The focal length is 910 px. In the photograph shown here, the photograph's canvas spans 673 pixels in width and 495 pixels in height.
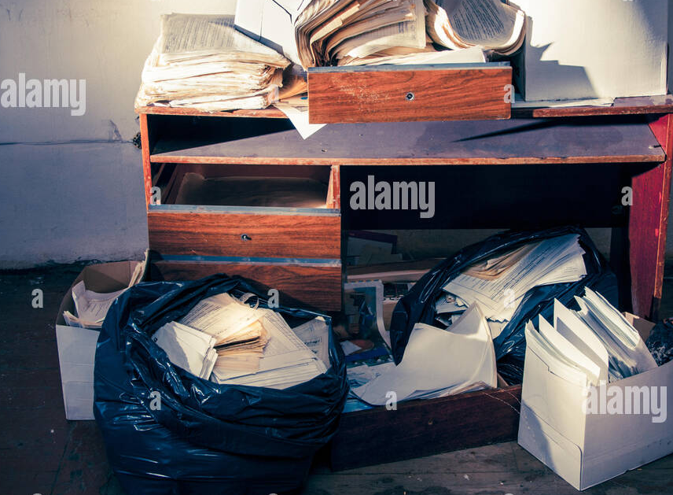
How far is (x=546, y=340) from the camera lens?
2.28 m

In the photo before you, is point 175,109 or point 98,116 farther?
point 98,116

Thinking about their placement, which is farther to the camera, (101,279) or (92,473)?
(101,279)

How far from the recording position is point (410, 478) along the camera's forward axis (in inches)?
90.4

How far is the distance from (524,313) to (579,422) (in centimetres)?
43

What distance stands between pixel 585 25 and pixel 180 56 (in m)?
1.04

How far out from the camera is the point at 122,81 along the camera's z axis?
326 cm

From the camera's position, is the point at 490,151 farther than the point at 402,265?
No

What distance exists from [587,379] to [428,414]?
43 cm

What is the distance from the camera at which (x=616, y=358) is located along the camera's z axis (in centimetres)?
224

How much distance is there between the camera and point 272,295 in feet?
8.28

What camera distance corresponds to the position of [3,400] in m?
2.70

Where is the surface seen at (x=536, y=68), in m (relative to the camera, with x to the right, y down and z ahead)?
(0.52, -0.46, 2.33)

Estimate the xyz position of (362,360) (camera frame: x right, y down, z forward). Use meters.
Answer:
(0.07, 0.32, 2.60)

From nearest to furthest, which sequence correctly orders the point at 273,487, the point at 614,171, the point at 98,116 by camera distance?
the point at 273,487, the point at 614,171, the point at 98,116

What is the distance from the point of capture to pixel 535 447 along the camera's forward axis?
235 cm

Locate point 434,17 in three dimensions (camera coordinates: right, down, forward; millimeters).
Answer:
(255, -598, 2349)

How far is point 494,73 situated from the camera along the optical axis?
2139 mm

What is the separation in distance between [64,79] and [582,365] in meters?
2.09

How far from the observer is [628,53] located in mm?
2319

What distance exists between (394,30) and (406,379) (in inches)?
35.3

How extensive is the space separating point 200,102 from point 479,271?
96cm

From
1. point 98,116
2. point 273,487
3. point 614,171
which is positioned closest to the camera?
point 273,487
